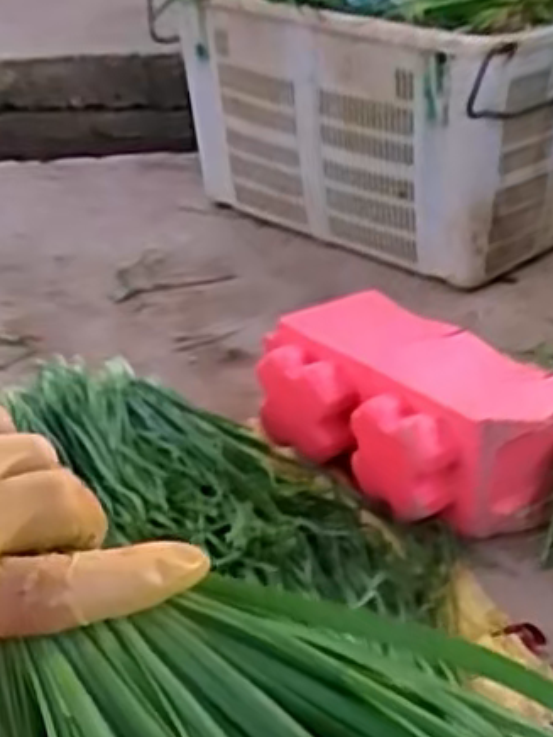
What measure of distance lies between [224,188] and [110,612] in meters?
1.661

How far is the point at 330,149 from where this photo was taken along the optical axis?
169.4 cm

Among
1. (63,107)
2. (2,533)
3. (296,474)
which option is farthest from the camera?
(63,107)

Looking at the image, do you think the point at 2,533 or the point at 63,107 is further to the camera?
the point at 63,107

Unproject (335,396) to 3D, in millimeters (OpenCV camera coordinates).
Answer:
(65, 32, 1140)

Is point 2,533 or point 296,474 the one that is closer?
point 2,533

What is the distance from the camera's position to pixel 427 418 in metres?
1.049

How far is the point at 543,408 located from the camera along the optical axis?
1.084m

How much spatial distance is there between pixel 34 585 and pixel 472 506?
2.687ft

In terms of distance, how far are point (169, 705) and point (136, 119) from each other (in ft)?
7.484

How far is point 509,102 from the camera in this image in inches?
58.77

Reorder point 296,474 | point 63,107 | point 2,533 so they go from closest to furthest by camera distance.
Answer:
point 2,533 < point 296,474 < point 63,107

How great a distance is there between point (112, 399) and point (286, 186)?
2.553 feet

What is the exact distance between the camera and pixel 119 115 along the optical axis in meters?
2.449

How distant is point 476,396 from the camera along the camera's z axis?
1127 mm

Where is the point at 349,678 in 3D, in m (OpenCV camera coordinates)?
(0.021, 0.092, 0.302)

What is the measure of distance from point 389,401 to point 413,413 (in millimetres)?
31

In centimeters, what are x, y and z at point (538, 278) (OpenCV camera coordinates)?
(42.0, -14.2, 167.8)

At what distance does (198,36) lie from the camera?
5.891ft

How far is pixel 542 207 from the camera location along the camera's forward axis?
163.5cm

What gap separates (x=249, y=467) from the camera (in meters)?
1.064

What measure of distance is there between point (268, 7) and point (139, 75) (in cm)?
81.9
